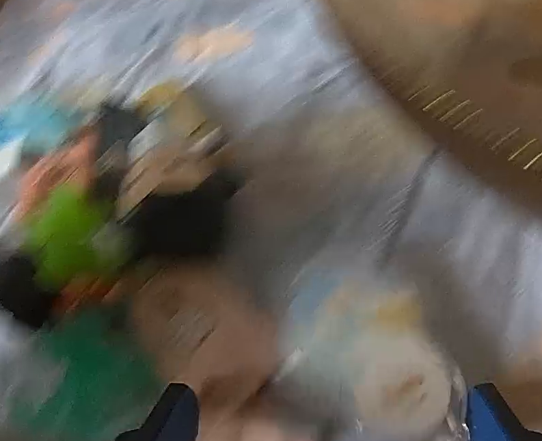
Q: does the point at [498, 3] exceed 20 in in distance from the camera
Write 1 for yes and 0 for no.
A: 0
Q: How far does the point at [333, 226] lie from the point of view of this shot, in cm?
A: approximately 15.0 cm
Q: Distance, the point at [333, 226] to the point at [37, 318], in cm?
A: approximately 11.5 cm
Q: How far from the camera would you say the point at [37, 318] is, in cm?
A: approximately 13.6 cm
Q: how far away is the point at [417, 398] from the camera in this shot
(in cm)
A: approximately 10.3 cm
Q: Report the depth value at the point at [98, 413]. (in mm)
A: approximately 114 mm
